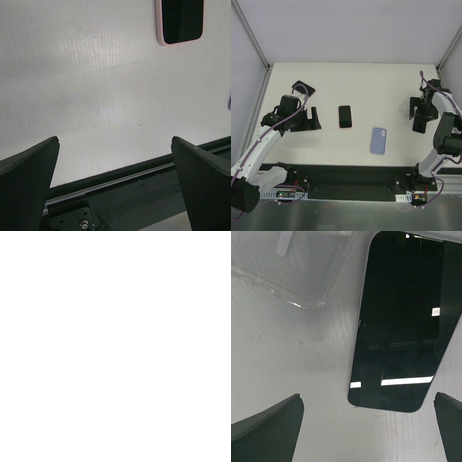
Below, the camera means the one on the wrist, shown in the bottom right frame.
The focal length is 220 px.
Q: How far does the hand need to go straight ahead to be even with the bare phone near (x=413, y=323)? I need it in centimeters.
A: Still 5.0 centimeters.
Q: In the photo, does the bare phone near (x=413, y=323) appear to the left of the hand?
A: nope
